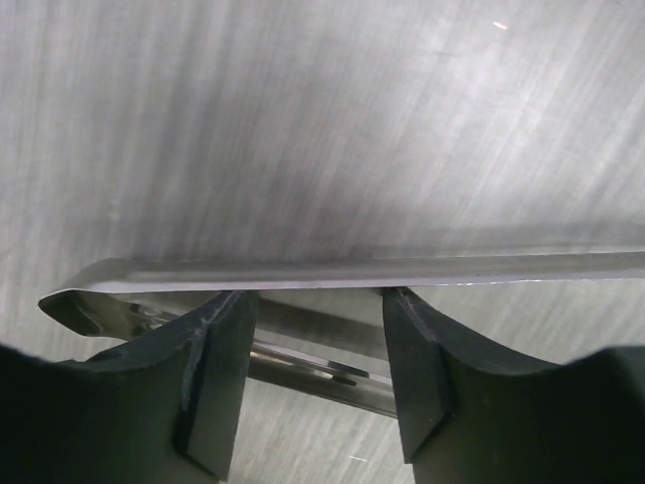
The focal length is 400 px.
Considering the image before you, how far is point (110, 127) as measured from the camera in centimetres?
13.4

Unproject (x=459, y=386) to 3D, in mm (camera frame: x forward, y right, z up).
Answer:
(67, 23, -25)

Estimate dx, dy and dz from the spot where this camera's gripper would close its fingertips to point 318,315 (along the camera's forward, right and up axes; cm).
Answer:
(0.7, 0.1, -1.1)

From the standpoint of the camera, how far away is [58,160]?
139mm

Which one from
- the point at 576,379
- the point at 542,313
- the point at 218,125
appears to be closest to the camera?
the point at 576,379

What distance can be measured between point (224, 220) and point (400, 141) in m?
0.07

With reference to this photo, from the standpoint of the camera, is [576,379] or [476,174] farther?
[476,174]

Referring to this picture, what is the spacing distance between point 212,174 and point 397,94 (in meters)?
0.07

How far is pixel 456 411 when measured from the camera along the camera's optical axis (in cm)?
6.9

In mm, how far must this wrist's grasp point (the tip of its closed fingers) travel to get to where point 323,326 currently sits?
18

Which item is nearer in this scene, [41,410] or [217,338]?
[41,410]

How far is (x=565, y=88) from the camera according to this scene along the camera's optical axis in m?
0.13

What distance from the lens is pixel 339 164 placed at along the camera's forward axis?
13.7 centimetres

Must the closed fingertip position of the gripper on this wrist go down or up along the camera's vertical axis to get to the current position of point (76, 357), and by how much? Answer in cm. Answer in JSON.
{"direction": "down", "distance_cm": 3.1}

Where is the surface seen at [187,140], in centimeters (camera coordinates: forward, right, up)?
(13.5, -4.7, 3.5)

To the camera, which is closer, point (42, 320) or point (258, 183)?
point (258, 183)

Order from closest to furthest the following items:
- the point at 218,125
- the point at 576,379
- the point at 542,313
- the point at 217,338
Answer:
the point at 576,379 → the point at 217,338 → the point at 218,125 → the point at 542,313

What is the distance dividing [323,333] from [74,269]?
0.330ft

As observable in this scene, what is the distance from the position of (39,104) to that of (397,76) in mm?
121

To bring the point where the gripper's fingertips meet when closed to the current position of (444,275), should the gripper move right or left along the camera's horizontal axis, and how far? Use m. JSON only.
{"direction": "right", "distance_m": 0.047}

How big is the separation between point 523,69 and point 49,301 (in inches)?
7.51

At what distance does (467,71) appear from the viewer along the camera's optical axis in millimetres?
127

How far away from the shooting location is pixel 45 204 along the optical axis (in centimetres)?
14.4

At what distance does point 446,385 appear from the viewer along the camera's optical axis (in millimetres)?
74

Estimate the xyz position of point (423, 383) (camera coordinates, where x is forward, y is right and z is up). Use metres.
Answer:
(0.090, 0.023, -0.032)

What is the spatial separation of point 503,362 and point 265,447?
0.14 meters

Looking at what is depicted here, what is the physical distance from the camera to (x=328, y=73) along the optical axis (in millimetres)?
128
